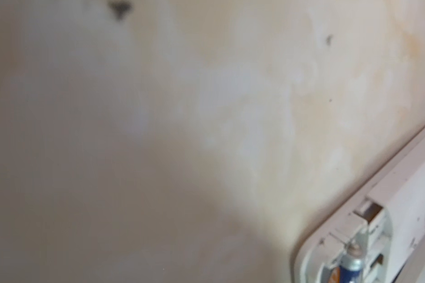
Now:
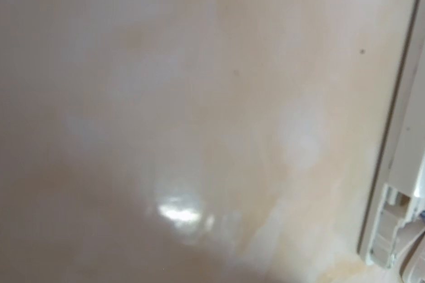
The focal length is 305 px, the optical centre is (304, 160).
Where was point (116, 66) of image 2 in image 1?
[219, 270]
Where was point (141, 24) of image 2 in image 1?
[232, 250]
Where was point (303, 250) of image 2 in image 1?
out of view
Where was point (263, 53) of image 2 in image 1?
[280, 240]
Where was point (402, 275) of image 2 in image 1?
out of view
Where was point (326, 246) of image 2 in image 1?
out of view
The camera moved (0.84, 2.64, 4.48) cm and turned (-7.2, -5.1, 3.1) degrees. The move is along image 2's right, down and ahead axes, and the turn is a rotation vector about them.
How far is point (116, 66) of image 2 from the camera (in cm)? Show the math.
In image 1: (219, 270)
Lens distortion: small, but non-square pixels can throw off triangulation
Depth ~ 3.4 cm
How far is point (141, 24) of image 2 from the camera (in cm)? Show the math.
In image 1: (232, 250)
Lens distortion: small, but non-square pixels can throw off triangulation
Depth ~ 3.5 cm
